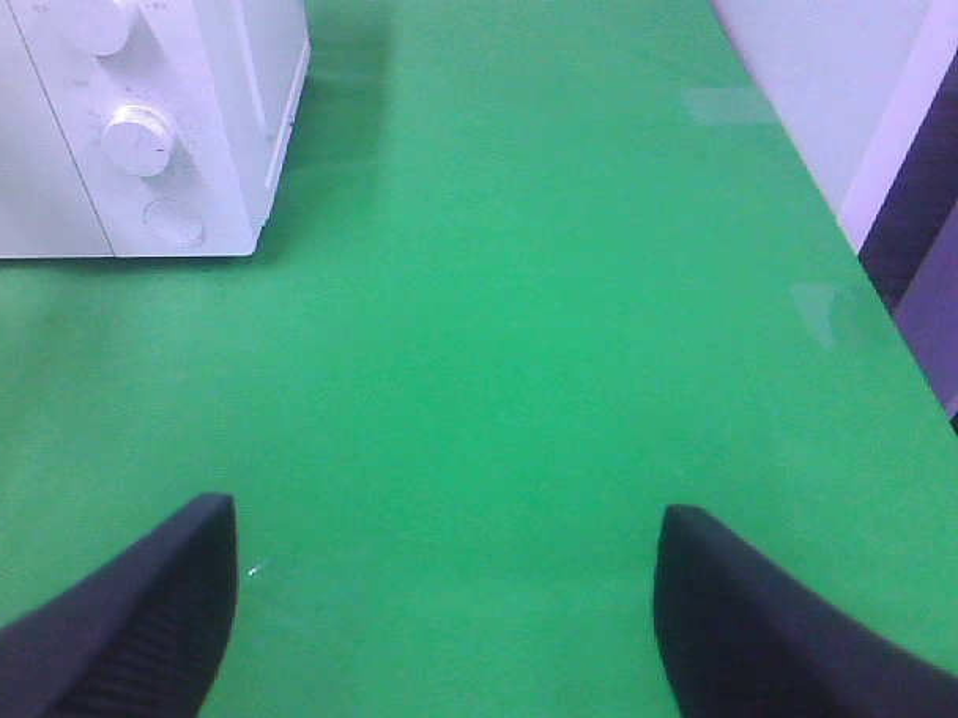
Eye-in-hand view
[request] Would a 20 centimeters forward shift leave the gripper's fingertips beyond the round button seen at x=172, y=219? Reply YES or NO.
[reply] NO
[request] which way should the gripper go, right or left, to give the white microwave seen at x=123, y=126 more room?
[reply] right
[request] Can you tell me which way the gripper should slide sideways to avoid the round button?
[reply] right
